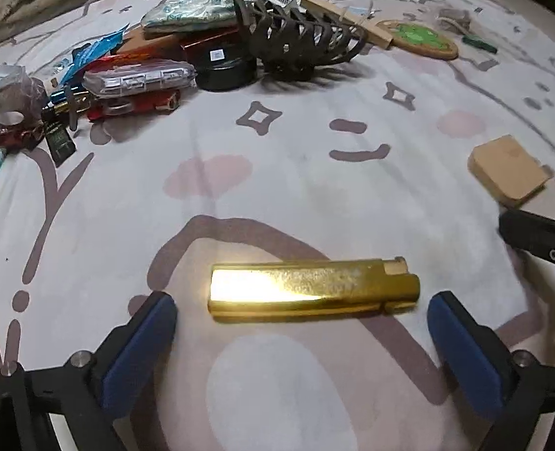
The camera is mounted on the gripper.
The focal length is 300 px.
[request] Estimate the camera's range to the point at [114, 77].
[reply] 15.5 centimetres
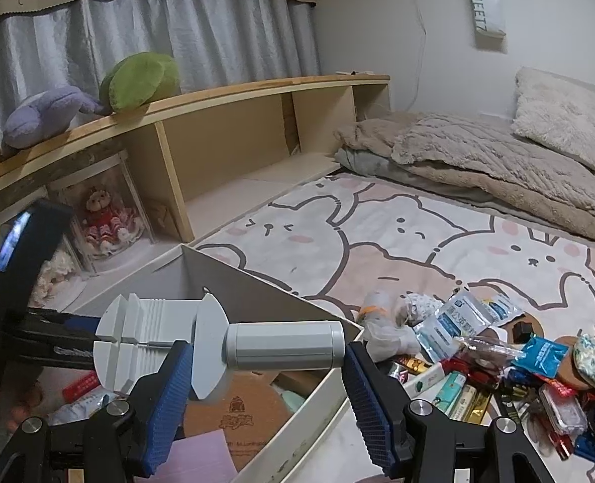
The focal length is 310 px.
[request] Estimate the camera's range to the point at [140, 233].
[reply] 58.0 centimetres
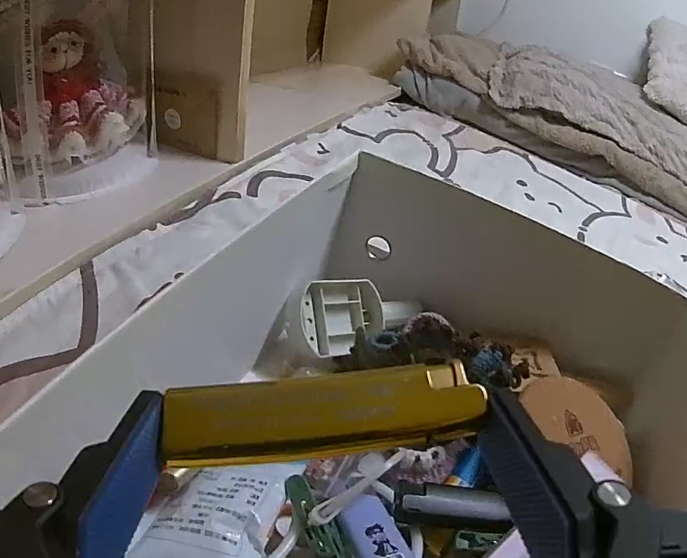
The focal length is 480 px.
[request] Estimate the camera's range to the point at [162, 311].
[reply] 16.4 centimetres
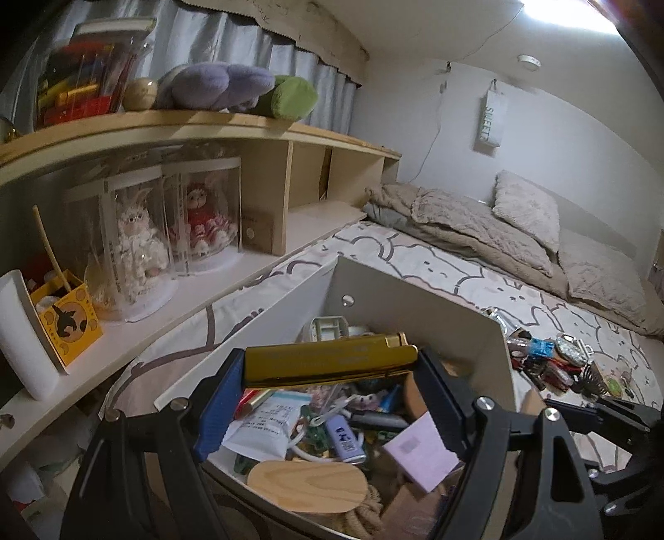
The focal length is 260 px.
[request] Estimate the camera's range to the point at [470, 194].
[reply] 114.9 centimetres
